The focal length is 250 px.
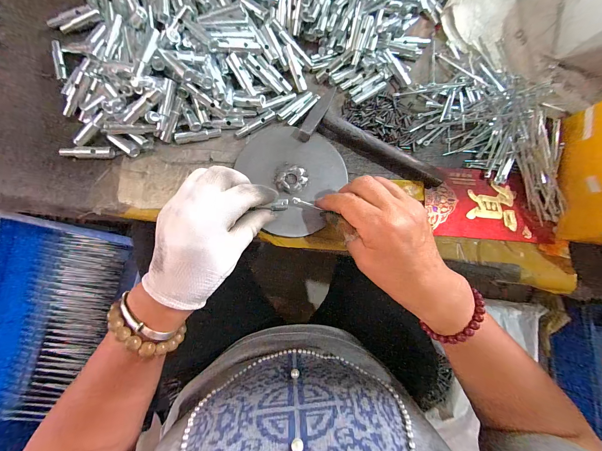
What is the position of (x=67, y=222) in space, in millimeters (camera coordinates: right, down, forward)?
(-418, -5, 454)

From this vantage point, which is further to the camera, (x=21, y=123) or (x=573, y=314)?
(x=573, y=314)

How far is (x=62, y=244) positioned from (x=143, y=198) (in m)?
0.385

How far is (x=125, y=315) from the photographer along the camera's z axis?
0.229 metres

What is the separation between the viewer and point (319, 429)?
223mm

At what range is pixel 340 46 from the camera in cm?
30.9

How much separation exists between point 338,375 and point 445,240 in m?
0.200

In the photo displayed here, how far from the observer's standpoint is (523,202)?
1.037 feet

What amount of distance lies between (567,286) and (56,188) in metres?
0.600

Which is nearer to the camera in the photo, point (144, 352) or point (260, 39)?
point (144, 352)

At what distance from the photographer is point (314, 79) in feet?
1.042

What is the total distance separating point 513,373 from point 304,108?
355 mm

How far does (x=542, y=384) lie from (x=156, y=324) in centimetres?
37.0

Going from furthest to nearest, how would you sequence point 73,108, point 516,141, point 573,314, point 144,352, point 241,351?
point 573,314 > point 241,351 > point 516,141 > point 73,108 > point 144,352

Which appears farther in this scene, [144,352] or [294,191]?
[294,191]

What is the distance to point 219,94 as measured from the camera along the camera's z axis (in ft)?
0.867

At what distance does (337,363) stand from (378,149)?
266mm

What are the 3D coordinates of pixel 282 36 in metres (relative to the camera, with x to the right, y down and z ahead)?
(-0.022, -0.222, 0.297)

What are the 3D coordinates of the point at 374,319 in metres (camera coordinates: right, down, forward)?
(0.160, 0.205, 0.554)

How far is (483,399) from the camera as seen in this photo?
0.268m

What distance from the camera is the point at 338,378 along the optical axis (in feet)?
0.912

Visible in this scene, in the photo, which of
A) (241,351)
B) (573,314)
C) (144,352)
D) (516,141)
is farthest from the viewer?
(573,314)

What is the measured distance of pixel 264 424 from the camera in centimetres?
22.9
